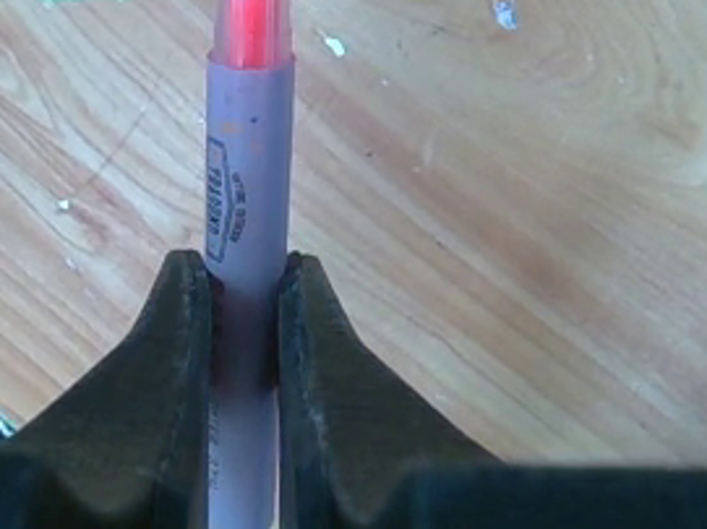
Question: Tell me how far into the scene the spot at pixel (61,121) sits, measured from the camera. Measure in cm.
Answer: 27.1 cm.

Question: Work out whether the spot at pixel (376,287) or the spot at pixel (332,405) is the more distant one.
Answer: The spot at pixel (376,287).

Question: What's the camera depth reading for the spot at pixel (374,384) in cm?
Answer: 9.8 cm.

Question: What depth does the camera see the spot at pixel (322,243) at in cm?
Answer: 26.0 cm.

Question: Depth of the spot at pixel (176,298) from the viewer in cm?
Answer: 12.4 cm.

